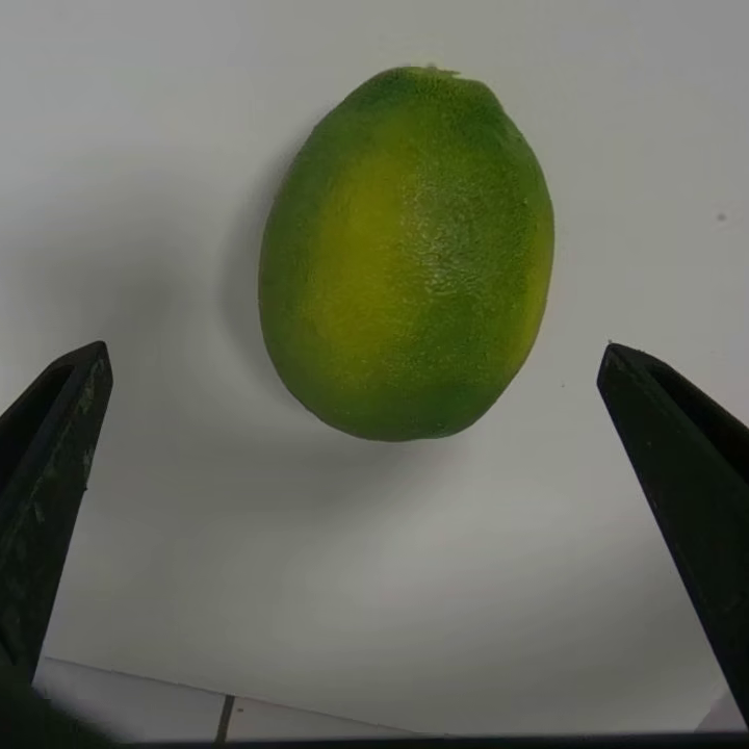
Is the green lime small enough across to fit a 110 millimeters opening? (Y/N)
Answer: Y
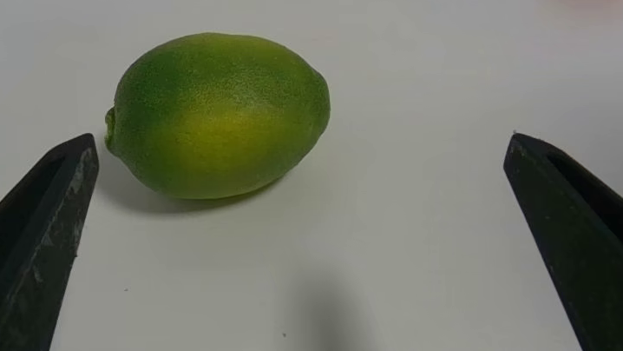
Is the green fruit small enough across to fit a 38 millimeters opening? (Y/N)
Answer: N
